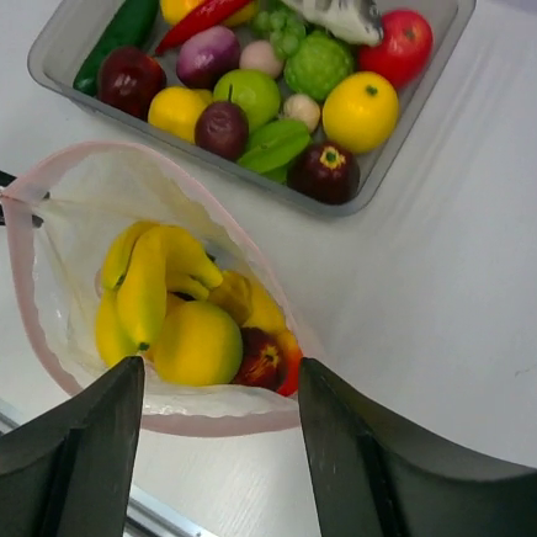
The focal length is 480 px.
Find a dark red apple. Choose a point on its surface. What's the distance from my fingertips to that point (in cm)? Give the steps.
Where the fingertips would meet: at (218, 363), depth ~ 14.9 cm
Dark red apple: at (133, 76), depth ~ 54.6 cm
Forward = object depth - fingertip depth = 54.6 - 14.9 = 39.7 cm
Right of the fingertips ~ -10.1 cm
Down from the fingertips ~ -27.4 cm
Distance = sqrt(forward**2 + right**2 + down**2) = sqrt(39.7**2 + (-10.1)**2 + (-27.4)**2) = 49.3 cm
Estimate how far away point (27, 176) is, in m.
0.241
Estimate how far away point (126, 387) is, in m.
0.126
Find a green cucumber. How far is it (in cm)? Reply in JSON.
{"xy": [129, 27], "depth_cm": 59.5}
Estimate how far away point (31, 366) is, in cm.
55.9
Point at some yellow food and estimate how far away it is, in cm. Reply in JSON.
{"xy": [198, 345], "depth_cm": 35.3}
